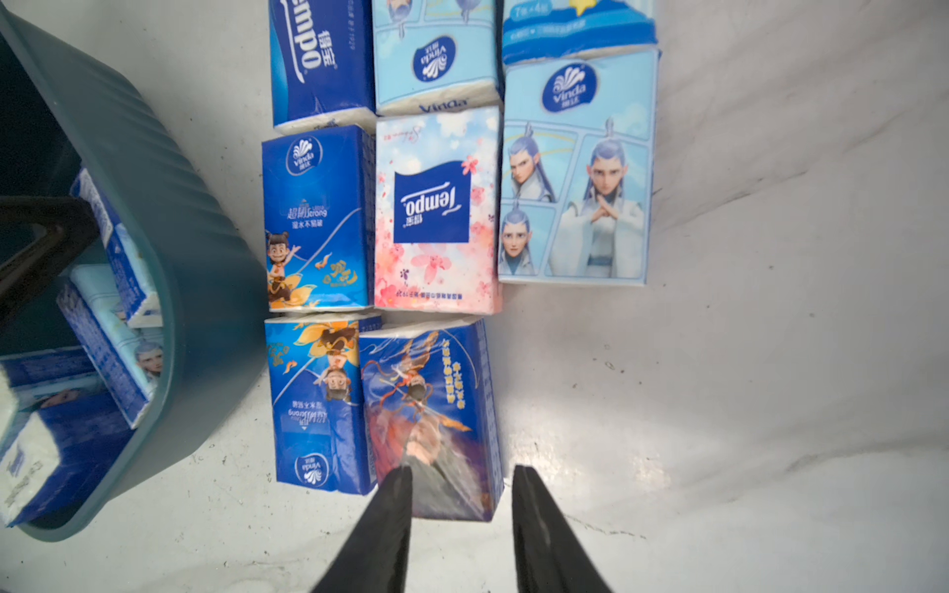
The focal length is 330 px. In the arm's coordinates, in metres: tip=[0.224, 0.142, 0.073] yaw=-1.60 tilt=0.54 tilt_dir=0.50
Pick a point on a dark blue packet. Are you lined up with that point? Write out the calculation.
Dark blue packet: at (436, 401)
Spot straight below the gripper: (490, 434)
Gap right in the picture ≈ -0.020 m
Gap up in the picture ≈ 0.011 m
Picture right, in the arm's axes = (cos(yaw), sin(yaw)) = (cos(-1.60), sin(-1.60)) = (-0.029, -1.000)
Picture up, in the arm's axes = (-sin(yaw), cos(yaw)) = (1.000, -0.029)
Move = gap right * picture right + gap up * picture up = -0.020 * (-0.029, -1.000) + 0.011 * (1.000, -0.029) = (0.012, 0.020) m
New position = tip + move = (0.224, 0.142) + (0.012, 0.020) = (0.236, 0.162) m
Length of the move = sqrt(0.012^2 + 0.020^2) = 0.023 m
Lined up (within 0.02 m)? 0.023 >= 0.02, so no
